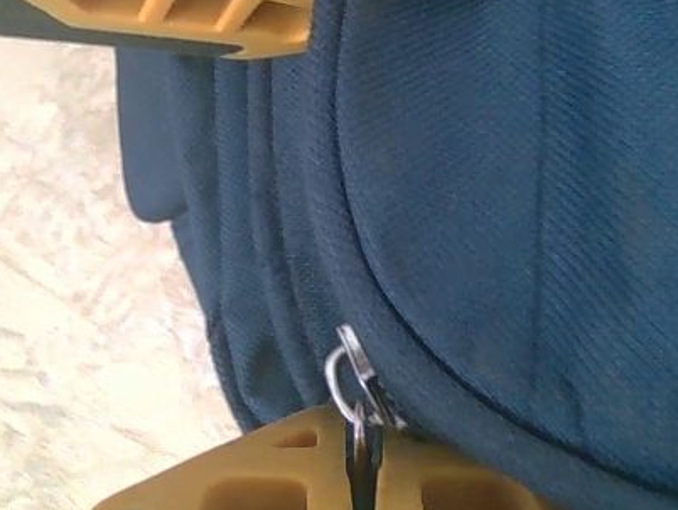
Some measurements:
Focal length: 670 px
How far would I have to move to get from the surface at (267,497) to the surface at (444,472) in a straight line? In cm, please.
Straight line: 2.0 centimeters.
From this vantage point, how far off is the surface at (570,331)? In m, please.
Depth: 0.072 meters.
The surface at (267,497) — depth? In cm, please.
Around 7.5 centimeters.
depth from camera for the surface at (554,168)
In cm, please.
7.7 centimeters, roughly.
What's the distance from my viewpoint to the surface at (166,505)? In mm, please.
68 millimeters from the camera.
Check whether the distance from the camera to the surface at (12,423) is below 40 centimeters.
Yes
